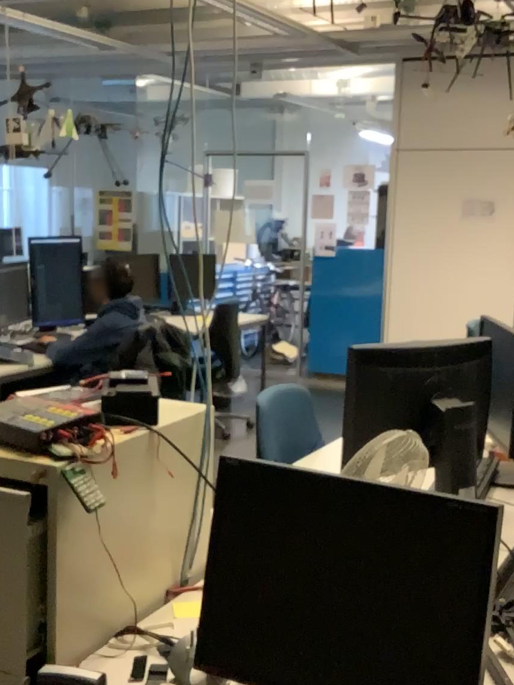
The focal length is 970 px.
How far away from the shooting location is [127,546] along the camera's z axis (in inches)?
77.2

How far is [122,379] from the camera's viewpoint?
2.05 metres

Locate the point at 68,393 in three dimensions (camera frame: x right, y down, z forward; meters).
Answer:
(-0.38, 0.10, 1.96)

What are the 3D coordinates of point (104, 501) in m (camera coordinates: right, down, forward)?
(-0.29, 0.30, 1.85)

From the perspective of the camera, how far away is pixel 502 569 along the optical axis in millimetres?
2407

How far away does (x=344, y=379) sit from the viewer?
2551 mm

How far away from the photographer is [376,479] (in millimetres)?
1865

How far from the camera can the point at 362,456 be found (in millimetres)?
2039

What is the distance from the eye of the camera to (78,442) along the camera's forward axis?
1.82m

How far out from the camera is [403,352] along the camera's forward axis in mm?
2588

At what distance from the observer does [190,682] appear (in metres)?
1.68
